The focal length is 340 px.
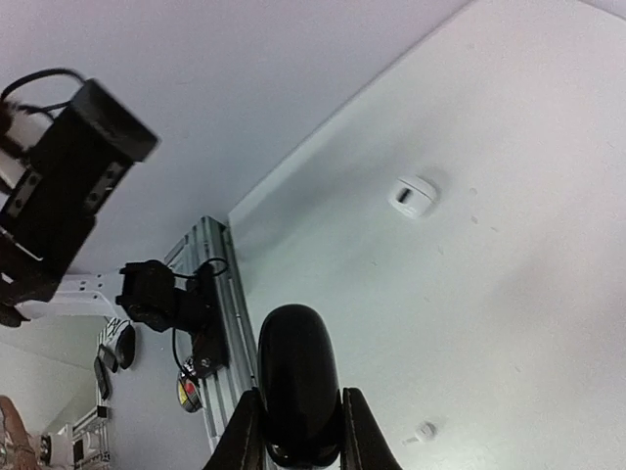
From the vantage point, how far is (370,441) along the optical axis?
0.065 metres

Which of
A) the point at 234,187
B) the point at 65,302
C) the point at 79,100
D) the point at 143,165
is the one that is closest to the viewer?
the point at 79,100

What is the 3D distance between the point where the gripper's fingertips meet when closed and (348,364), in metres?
0.273

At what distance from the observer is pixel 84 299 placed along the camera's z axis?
0.410 metres

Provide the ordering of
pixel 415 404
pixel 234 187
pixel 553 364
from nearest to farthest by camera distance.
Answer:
1. pixel 553 364
2. pixel 415 404
3. pixel 234 187

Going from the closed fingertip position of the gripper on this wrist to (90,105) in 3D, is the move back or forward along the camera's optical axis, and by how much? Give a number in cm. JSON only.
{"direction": "forward", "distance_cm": 6.1}

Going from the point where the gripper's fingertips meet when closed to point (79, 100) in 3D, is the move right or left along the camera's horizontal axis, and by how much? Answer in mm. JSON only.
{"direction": "left", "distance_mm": 134}

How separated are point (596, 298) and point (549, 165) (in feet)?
0.474

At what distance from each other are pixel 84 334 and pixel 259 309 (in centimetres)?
132.0

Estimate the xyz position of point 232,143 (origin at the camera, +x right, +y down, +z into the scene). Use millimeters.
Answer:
(-123, -153, 535)

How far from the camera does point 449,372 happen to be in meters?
0.275

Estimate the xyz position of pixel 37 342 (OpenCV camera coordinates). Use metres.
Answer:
(-1.311, 0.520, 1.222)

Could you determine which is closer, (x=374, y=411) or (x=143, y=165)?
(x=374, y=411)

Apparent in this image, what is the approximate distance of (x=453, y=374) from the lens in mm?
273

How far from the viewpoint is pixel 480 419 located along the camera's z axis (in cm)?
23.7

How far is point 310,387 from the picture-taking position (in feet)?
0.262

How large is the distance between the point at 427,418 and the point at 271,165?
47.0 cm

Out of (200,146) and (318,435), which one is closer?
(318,435)

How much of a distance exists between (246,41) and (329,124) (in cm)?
19.7

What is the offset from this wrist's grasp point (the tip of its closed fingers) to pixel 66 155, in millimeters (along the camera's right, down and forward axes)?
(-153, -103, 80)

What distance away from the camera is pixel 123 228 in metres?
0.586

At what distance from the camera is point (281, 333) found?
0.093 metres

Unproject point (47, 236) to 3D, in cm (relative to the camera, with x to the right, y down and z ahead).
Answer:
(-17.9, 0.1, 18.5)

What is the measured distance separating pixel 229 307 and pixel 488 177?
0.402 m

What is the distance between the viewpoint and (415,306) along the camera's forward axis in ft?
1.071

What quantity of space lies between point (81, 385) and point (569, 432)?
2225 mm

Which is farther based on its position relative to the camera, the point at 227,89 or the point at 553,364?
the point at 227,89
